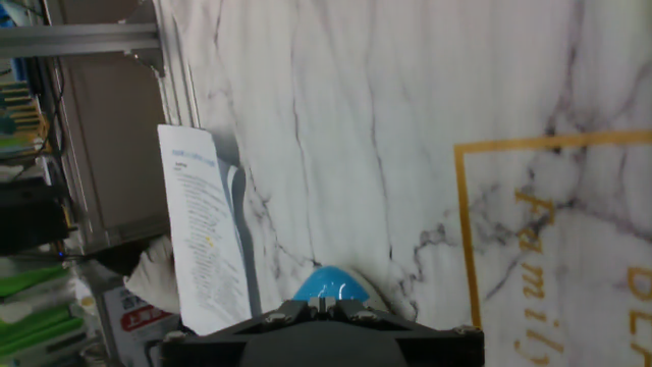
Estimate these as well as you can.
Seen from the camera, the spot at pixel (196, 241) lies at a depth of 58.8 centimetres.
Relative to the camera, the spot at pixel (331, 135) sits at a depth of 31.0 centimetres.
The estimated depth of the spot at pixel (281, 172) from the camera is 37.8 centimetres.
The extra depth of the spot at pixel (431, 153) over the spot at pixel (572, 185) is 5.6 centimetres.
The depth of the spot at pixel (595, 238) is 18.5 centimetres.
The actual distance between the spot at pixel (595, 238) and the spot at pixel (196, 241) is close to 49.2 centimetres.
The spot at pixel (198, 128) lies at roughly 49.7 centimetres from the camera.
